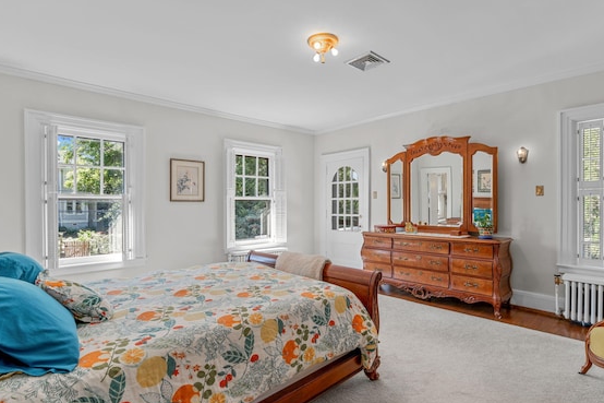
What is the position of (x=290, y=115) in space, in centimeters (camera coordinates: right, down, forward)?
(-17, -134, 534)

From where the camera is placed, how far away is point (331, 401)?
7.21ft

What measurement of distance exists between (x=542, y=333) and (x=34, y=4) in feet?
16.3

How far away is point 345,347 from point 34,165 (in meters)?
3.69

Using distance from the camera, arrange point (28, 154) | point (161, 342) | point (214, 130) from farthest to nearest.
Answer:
point (214, 130) > point (28, 154) > point (161, 342)

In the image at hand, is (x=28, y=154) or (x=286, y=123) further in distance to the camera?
(x=286, y=123)

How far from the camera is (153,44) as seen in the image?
303 centimetres

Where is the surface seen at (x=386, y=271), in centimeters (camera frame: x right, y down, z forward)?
(118, 96, 467)

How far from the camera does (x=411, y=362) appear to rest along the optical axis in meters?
2.69

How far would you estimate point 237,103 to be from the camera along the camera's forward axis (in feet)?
15.6

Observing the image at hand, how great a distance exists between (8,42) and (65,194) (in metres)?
1.58

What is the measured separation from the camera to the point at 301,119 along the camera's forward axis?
561 cm

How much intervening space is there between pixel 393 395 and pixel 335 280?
0.88m

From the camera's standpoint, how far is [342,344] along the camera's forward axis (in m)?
2.21

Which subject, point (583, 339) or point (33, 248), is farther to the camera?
point (33, 248)

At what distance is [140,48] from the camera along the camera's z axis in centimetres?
311

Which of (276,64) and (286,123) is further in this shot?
(286,123)

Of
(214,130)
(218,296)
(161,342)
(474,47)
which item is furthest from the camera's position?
(214,130)

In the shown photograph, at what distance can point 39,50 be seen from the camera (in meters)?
3.19

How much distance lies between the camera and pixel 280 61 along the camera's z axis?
3.37 m

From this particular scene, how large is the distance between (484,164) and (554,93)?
1.02m

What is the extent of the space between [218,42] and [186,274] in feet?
6.54

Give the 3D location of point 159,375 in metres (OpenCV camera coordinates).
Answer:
(-0.60, 0.73, 1.46)
